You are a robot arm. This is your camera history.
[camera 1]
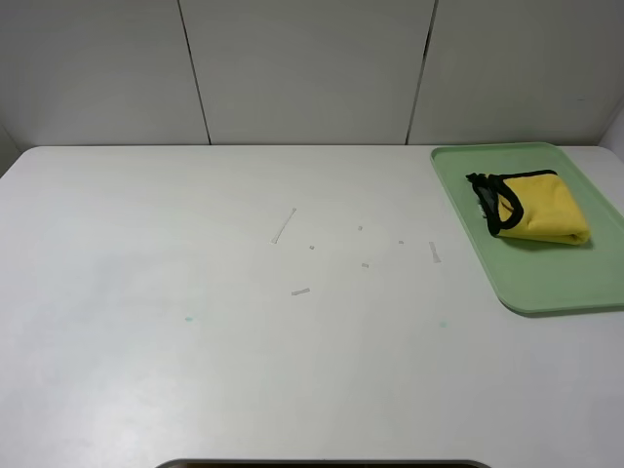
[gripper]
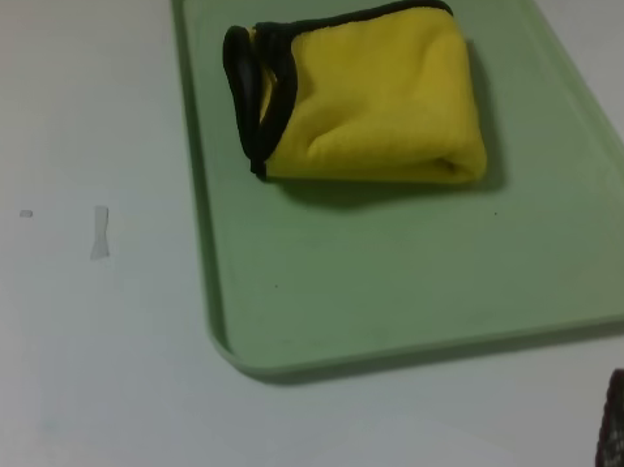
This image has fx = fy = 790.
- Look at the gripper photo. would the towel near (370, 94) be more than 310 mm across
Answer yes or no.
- No
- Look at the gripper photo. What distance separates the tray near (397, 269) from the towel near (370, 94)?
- ~112 mm
